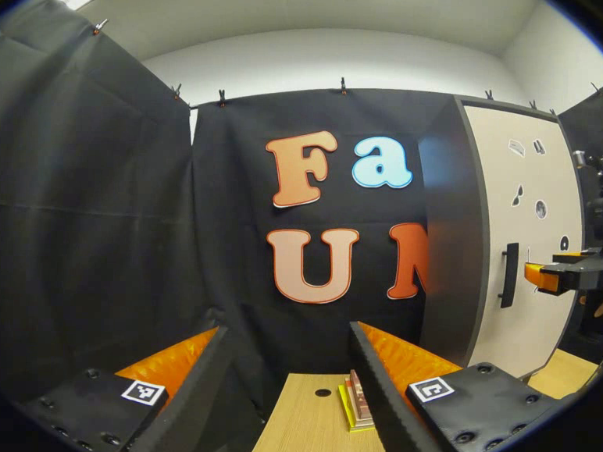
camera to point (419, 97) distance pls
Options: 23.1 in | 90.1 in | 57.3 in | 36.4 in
36.4 in
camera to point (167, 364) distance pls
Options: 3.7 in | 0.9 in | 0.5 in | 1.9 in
3.7 in
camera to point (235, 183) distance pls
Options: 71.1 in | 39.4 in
39.4 in
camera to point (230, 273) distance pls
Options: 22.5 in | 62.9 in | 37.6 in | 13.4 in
37.6 in
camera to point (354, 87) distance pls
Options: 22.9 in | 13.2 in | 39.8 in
39.8 in
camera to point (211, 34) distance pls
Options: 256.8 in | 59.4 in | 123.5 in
59.4 in
